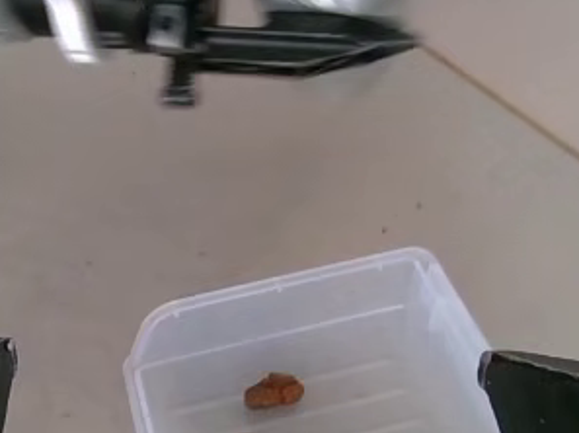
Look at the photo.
Estimate how far from the lens pixel [480, 112] is. (Unit: centimetres) Return JSON. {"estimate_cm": 37.9}
For this image, determine the depth of pixel [225, 59]. (Unit: centimetres) Return JSON. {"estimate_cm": 22.9}
What's the camera's distance to pixel [359, 24]? (Unit: centimetres) Return JSON. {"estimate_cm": 22.5}
Pixel [443, 375] and pixel [6, 14]: which of them is farther from the lens? Return JSON. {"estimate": "pixel [443, 375]"}
Is pixel [188, 92] more distant from the camera than 30 cm? Return JSON. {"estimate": false}
